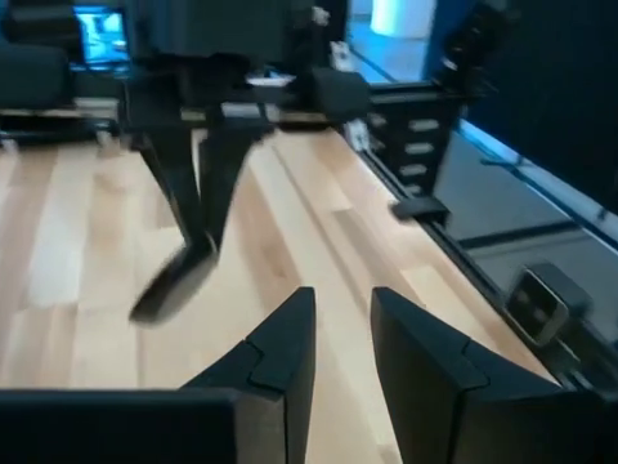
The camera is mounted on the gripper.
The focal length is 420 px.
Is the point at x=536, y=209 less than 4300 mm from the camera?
Yes
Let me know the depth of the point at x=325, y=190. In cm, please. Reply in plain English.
The camera is separated from the point at x=325, y=190 by 47.4 cm.
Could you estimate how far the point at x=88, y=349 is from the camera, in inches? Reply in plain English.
The point at x=88, y=349 appears at a camera distance of 11.4 in.
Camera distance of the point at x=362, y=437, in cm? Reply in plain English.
From the lens, the point at x=362, y=437 is about 25.2 cm away.
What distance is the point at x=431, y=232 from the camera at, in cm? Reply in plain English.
In camera coordinates, the point at x=431, y=232 has a depth of 42.2 cm.
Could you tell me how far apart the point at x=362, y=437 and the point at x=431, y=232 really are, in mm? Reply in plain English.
Straight-line distance, the point at x=362, y=437 to the point at x=431, y=232: 230 mm.
